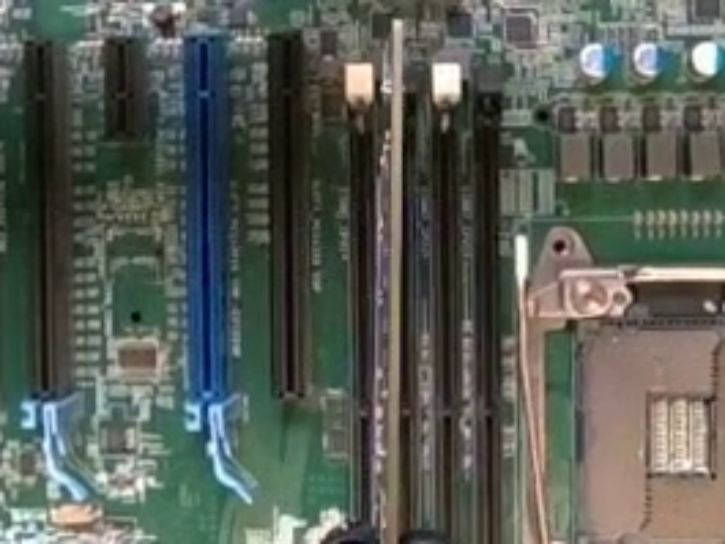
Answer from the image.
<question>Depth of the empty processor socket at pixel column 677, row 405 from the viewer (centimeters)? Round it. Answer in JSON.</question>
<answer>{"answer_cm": 27}</answer>
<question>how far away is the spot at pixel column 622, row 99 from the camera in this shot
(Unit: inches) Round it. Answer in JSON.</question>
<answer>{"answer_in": 11}</answer>
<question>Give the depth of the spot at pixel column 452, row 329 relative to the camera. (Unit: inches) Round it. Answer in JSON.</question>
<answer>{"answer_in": 11}</answer>
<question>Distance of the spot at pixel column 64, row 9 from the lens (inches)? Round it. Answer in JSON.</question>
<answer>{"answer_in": 11}</answer>
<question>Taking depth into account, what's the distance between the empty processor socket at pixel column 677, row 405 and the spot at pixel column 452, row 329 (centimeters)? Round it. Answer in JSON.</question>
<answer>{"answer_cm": 6}</answer>
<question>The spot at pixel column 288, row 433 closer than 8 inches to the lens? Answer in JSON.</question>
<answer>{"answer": false}</answer>
